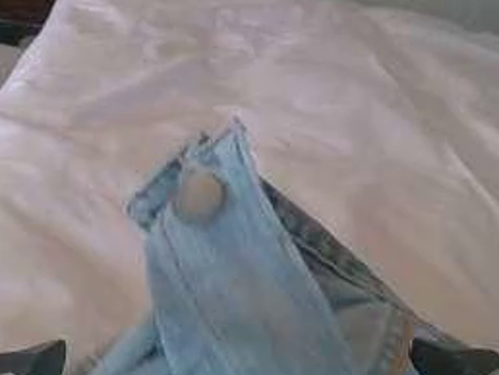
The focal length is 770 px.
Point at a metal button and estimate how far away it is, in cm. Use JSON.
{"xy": [200, 198], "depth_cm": 23.4}
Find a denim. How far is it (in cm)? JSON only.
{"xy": [267, 325], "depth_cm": 22.6}
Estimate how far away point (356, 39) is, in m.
1.178
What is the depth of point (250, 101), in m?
0.857
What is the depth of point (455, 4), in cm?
352.1
